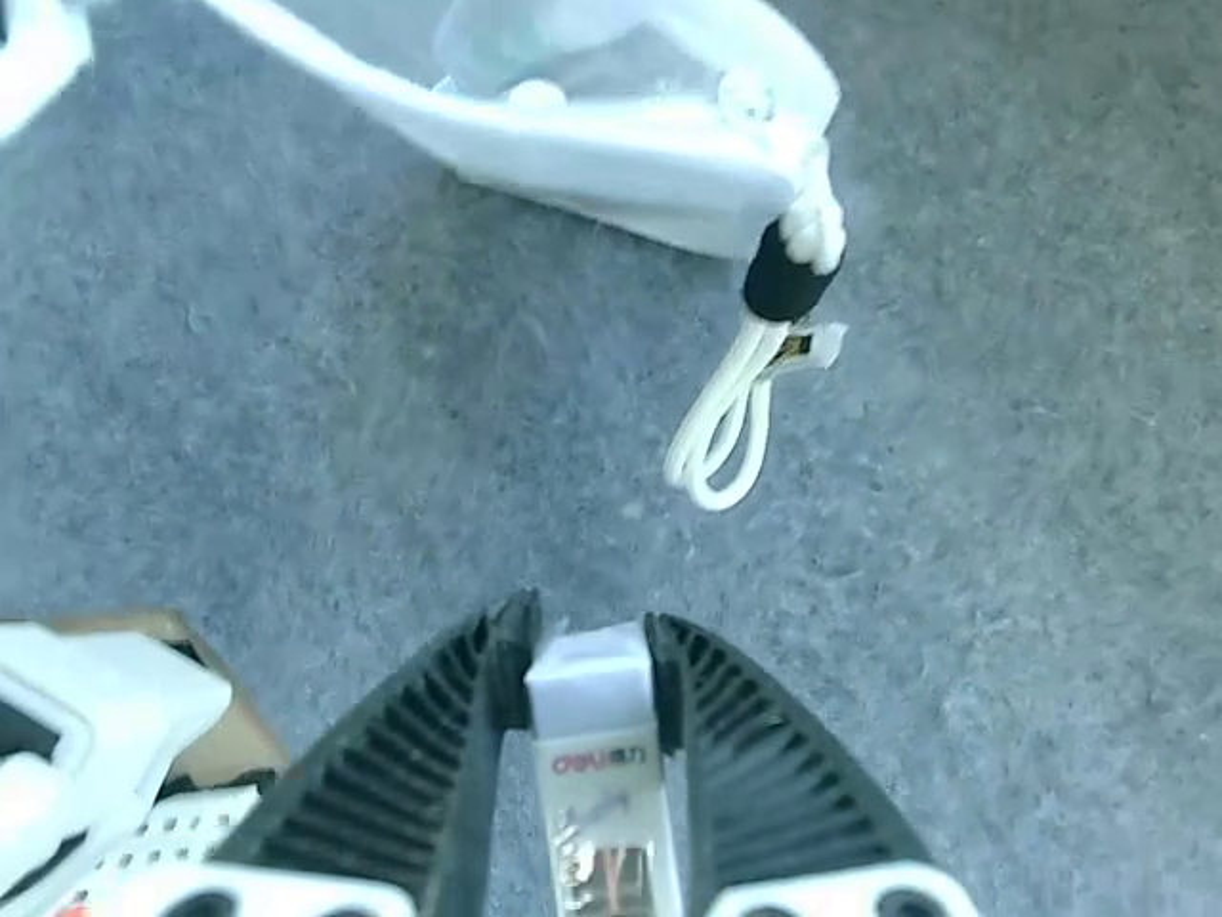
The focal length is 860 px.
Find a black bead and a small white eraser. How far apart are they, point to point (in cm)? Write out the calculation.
Black bead: pixel (783, 287), depth ≈ 19.3 cm
Small white eraser: pixel (596, 717), depth ≈ 11.6 cm
Gap in the image plane ≈ 8.3 cm
Depth gap = 19.3 - 11.6 = 7.7 cm
Total distance = √(gap in the image plane² + depth gap²) = √(8.3² + 7.7²) = 11.3 cm
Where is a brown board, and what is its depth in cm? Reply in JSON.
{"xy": [237, 738], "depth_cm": 29.6}
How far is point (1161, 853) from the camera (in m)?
0.308
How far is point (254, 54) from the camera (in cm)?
34.1
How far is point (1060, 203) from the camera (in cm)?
35.3
